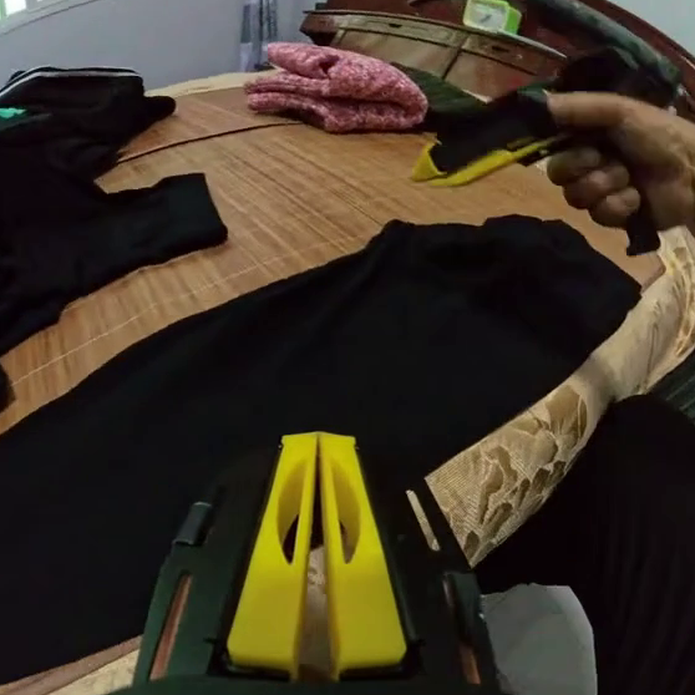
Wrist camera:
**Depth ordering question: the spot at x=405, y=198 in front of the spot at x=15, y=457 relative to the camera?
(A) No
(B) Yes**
A

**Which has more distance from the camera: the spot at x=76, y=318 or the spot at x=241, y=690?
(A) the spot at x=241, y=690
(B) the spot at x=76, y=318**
B

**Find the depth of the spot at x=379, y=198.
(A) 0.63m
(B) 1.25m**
A

